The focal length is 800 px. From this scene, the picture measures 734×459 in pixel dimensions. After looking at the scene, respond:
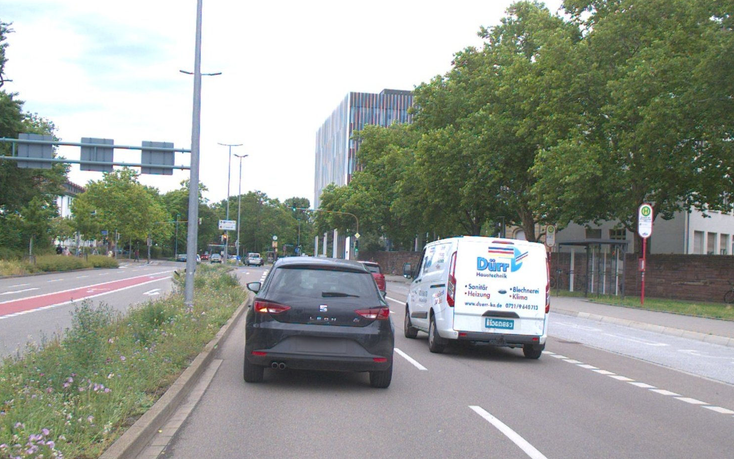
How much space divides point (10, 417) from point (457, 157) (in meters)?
45.3

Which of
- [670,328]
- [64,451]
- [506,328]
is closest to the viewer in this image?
[64,451]

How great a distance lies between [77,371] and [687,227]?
186 feet

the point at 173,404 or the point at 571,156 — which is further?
the point at 571,156

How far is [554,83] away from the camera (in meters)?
42.1

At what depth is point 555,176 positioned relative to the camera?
4084 cm

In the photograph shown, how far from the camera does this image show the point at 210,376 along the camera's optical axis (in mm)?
9538

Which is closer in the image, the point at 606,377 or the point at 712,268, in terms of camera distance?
the point at 606,377

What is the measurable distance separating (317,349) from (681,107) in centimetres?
3135

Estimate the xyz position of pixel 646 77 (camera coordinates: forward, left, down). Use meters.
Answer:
(35.53, -12.24, -6.34)

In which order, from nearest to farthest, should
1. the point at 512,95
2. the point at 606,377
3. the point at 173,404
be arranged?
the point at 173,404 < the point at 606,377 < the point at 512,95

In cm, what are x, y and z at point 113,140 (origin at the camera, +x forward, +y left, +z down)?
(4482, 1419, -474)

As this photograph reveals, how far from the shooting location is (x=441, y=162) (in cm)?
4999

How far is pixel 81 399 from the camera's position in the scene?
7.07 m

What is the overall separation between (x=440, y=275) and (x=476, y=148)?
3362 centimetres

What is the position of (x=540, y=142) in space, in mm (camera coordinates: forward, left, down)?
(48838, -10523, -5022)

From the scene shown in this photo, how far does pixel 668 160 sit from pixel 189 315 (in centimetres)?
3007

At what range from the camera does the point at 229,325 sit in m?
15.1

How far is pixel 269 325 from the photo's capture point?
826 cm

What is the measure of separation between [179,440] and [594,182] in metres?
41.0

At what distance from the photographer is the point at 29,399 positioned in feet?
21.0

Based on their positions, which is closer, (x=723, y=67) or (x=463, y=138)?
(x=723, y=67)

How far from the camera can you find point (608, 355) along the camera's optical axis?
49.9ft
